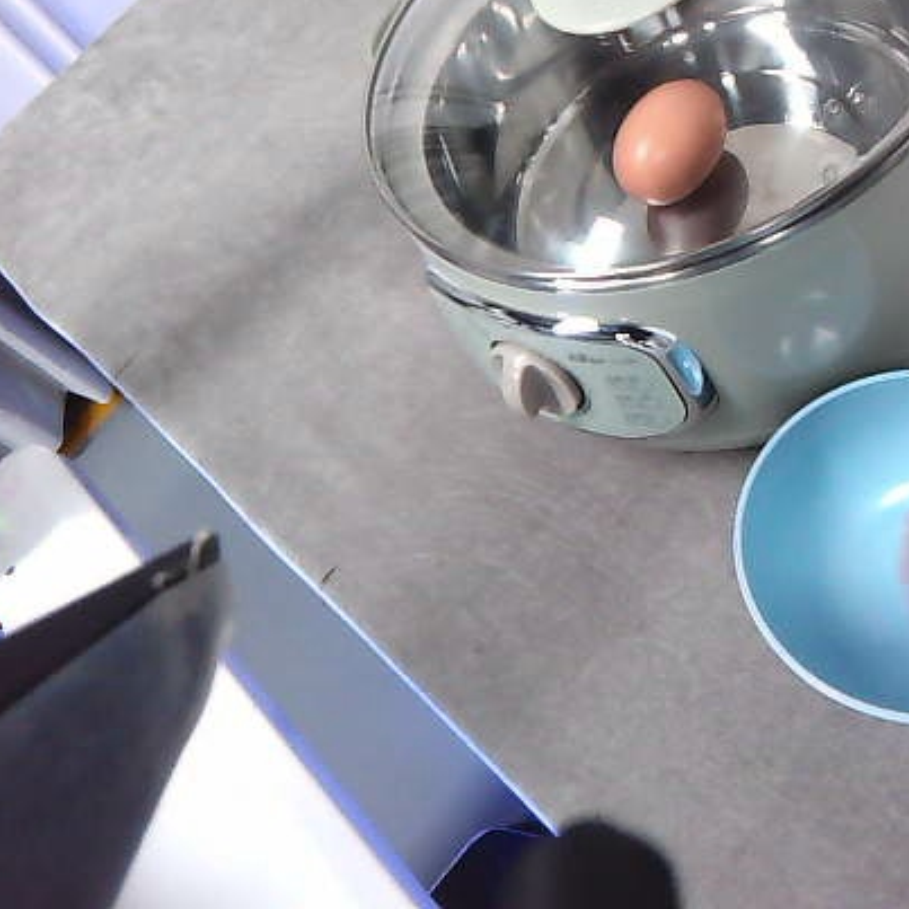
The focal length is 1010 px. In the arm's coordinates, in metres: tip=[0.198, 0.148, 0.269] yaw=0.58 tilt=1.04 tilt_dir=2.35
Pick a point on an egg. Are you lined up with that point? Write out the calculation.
Egg: at (671, 140)
Going straight down, the gripper lands at: (818, 896)
Gap right in the picture ≈ -0.011 m
Gap up in the picture ≈ 0.258 m
Picture right, in the arm's axes = (cos(yaw), sin(yaw)) = (cos(0.58), sin(0.58)) = (0.836, 0.548)
Picture up, in the arm's axes = (-sin(yaw), cos(yaw)) = (-0.548, 0.836)
Move = gap right × picture right + gap up × picture up = -0.011 × (0.836, 0.548) + 0.258 × (-0.548, 0.836) = (-0.151, 0.210) m
Goal = tip + move = (0.198, 0.148) + (-0.151, 0.210) = (0.047, 0.358) m
Distance to move = √((-0.151)² + 0.210²) = 0.259 m
Lined up (within 0.02 m)? 0.259 ≥ 0.02, so no
